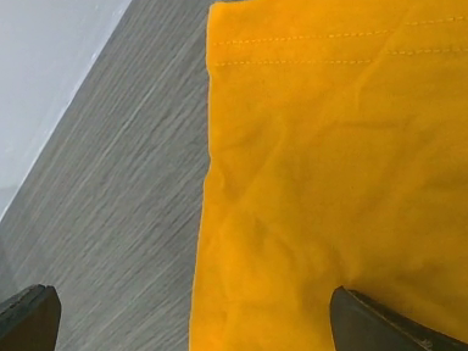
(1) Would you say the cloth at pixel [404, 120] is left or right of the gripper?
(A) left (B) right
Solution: (B) right
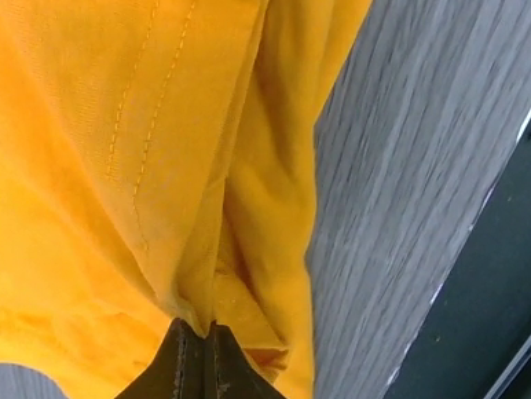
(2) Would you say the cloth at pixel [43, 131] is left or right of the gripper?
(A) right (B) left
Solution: (B) left
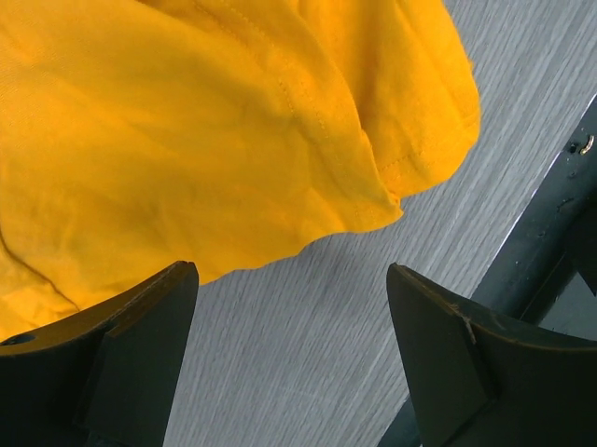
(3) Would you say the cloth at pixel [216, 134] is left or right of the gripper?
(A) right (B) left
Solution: (B) left
